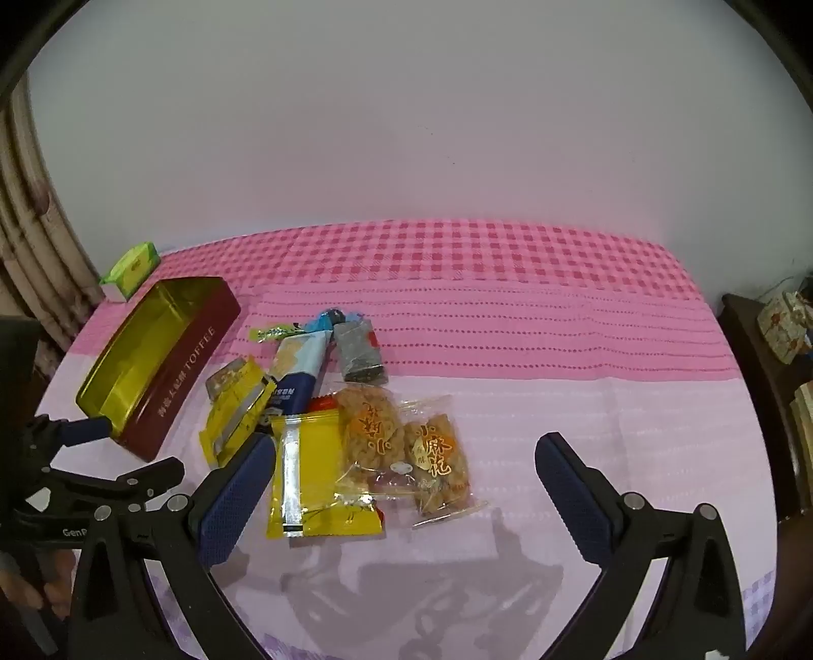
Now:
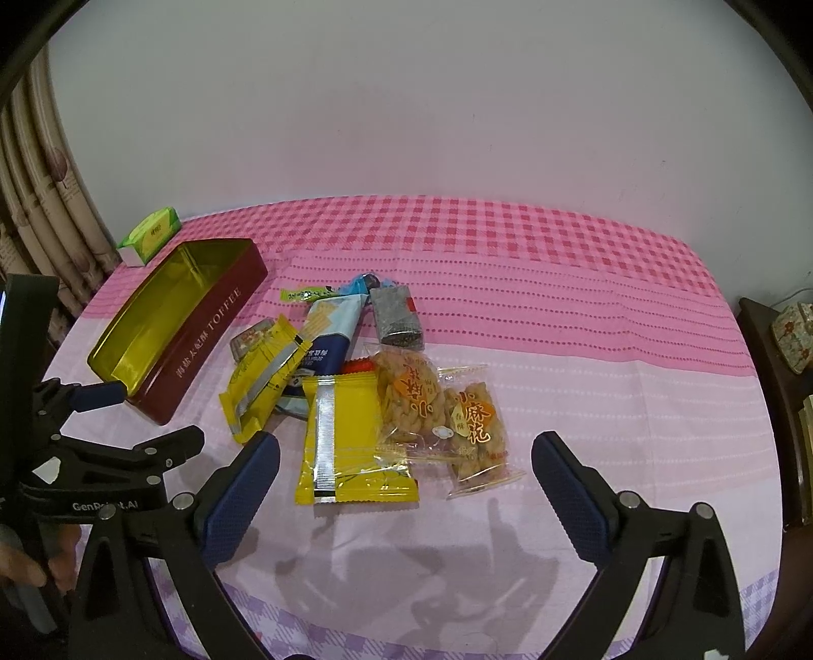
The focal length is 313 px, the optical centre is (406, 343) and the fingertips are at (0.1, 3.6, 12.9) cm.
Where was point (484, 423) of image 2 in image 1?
[445, 455]
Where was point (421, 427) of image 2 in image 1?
[380, 463]
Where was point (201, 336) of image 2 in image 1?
[180, 376]
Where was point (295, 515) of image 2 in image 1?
[268, 547]
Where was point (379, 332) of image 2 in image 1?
[342, 369]
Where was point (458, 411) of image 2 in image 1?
[418, 445]
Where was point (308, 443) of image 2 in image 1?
[275, 482]
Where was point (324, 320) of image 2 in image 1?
[291, 358]
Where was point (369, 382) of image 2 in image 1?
[332, 419]
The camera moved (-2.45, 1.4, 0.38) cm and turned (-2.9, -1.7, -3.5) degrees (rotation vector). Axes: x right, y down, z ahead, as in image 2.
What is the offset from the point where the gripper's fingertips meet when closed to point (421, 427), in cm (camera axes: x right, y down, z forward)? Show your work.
Match in image 1: (380, 463)
Lens distortion: small
Corrected for the turn = (380, 463) rotated by (2.9, 1.7, 3.5) degrees = (383, 443)
Disparity in x = 383 − 421 = -38 px
Pixels from centre = 383 − 406 = -23 px
Depth = (focal length × move right − pixels from centre × move ahead) ÷ disparity = (313 × (-2.45) − (-23) × 0.38) ÷ (-38) = (-766.85 − (-8.74)) ÷ (-38) = -758.11 ÷ (-38) = 20.0 cm
Right of the camera ≈ 1.0 cm
Down from the camera ≈ 5.5 cm
From the fingertips = (right, down, depth) − fingertips = (1.0, 5.5, 20.0) − (0.1, 3.6, 12.9) = (0.9, 1.9, 7.1) cm
Would the fingertips close on that exact spot? no
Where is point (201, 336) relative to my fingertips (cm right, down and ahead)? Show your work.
Match in image 1: (180, 376)
Lens distortion: too large to triangulate
Estimated depth ≈ 27.1 cm
Right of the camera ≈ -21.0 cm
Down from the camera ≈ -0.7 cm
From the fingertips = (right, down, depth) − fingertips = (-21.0, -0.7, 27.1) − (0.1, 3.6, 12.9) = (-21.1, -4.3, 14.2) cm
Would the fingertips close on that exact spot? no
